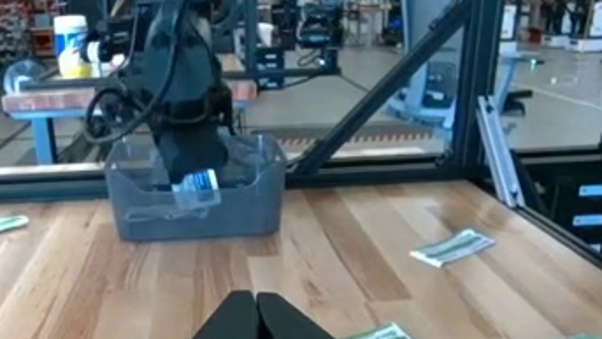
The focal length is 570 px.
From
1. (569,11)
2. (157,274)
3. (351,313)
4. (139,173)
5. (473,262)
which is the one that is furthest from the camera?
(569,11)

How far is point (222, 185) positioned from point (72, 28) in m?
1.847

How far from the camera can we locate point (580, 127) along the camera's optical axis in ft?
10.810

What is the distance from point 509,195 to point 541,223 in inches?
3.05

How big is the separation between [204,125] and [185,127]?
0.062ft

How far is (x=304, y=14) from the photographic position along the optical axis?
13.393 ft

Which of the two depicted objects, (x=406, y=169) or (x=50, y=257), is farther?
(x=406, y=169)

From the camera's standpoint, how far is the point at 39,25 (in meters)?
4.165

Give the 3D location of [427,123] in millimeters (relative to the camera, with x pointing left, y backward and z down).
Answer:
(-198, -965, -70)

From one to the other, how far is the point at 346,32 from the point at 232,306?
4.469 metres

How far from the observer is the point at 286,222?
0.663 meters

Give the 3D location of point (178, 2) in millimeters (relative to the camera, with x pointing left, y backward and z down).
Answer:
(105, -485, -140)

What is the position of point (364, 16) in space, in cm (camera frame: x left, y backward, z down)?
(-44.0, -440.9, -110.7)

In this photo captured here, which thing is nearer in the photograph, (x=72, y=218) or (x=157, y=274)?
(x=157, y=274)

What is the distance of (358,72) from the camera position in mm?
4210

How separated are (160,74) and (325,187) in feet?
1.200

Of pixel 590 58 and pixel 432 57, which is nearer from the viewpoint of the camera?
pixel 432 57

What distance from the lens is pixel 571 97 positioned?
12.982ft

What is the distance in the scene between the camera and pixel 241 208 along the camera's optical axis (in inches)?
24.13

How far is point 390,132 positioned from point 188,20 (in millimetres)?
535

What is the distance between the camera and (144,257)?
0.565 meters

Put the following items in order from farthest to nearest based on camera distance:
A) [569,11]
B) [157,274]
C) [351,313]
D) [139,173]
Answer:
1. [569,11]
2. [139,173]
3. [157,274]
4. [351,313]

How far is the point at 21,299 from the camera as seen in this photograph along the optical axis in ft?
1.551
